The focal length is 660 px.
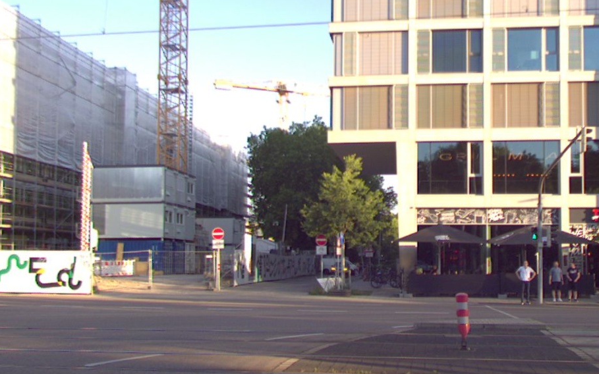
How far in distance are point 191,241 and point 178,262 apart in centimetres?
367

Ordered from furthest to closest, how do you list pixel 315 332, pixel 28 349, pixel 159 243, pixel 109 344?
pixel 159 243
pixel 315 332
pixel 109 344
pixel 28 349

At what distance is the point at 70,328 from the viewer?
46.5 ft

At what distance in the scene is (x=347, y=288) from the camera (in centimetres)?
3313

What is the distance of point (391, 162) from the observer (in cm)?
4427

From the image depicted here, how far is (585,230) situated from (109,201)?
3587 cm

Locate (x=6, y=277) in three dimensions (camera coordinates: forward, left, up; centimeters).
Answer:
(3356, 1433, -440)

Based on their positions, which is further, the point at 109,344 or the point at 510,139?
the point at 510,139

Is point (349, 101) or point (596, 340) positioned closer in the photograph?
point (596, 340)

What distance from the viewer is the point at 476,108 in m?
36.7

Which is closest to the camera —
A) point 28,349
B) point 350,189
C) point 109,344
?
point 28,349

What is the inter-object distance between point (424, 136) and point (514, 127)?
5.09 m

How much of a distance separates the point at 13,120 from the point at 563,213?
44167 mm

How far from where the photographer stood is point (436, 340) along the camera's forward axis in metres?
11.0

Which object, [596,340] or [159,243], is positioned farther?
[159,243]

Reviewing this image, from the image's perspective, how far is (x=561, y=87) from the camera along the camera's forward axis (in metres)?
35.9

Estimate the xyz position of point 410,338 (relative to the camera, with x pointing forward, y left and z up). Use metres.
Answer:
(11.29, -1.95, -2.58)

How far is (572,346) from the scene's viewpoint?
10.3 m

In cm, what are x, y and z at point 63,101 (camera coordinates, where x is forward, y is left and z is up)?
(6456, 2195, 769)

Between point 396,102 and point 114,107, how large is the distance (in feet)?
148

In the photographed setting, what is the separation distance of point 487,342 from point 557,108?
2840 cm

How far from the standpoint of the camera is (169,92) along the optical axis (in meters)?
64.5

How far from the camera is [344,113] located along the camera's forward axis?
38.1m
